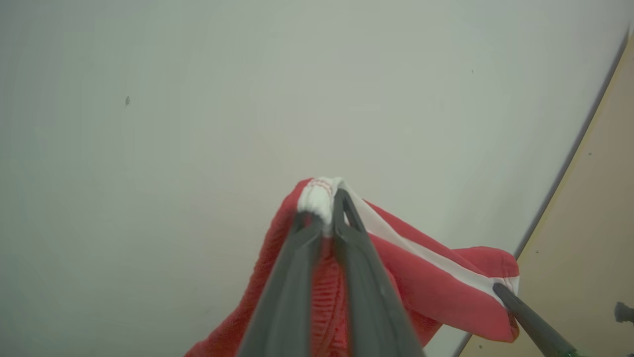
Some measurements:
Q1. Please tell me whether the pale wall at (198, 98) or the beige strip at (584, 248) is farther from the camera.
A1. beige strip

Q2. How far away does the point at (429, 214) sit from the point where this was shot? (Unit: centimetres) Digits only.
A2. 62

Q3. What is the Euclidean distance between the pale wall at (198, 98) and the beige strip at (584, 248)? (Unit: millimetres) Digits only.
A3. 1471

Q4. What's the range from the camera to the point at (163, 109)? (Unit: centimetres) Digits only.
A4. 26

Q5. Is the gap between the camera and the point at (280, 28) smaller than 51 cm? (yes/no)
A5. yes

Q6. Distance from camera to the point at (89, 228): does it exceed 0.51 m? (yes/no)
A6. no

